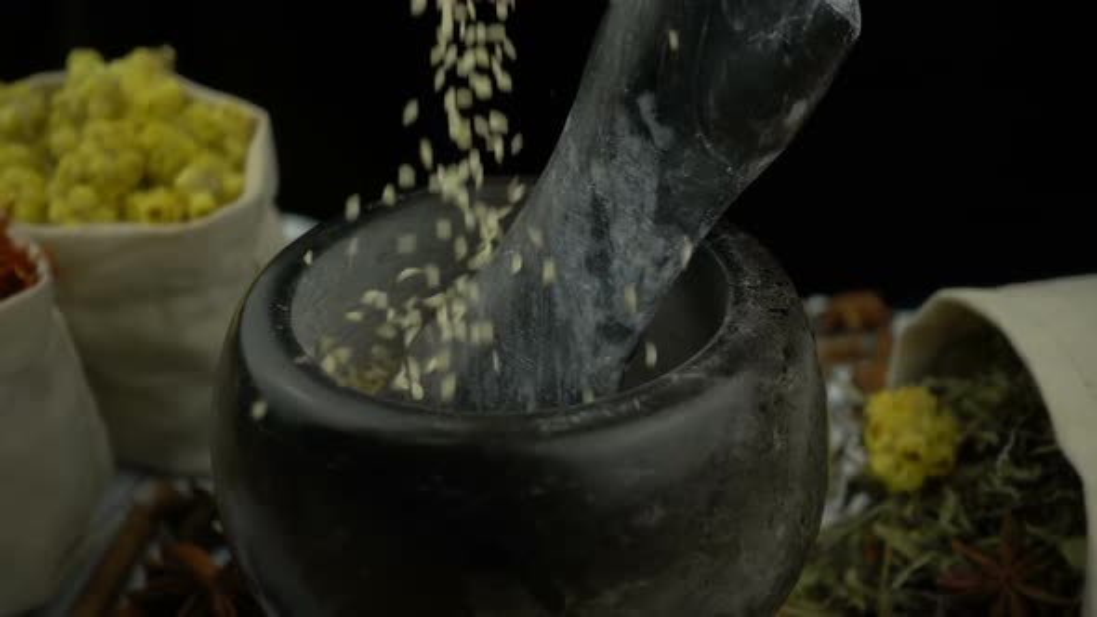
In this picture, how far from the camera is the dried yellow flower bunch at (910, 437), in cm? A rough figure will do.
That's 49 centimetres.
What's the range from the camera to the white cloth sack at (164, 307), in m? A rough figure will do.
Roughly 0.54 metres.
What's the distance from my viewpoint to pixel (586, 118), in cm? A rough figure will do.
I'd say 41 centimetres.
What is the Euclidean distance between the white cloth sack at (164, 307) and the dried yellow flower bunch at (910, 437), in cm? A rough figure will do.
About 20 centimetres apart.
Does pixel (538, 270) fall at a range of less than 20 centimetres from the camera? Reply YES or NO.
NO.
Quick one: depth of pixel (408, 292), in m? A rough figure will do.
Estimated at 0.45 metres.
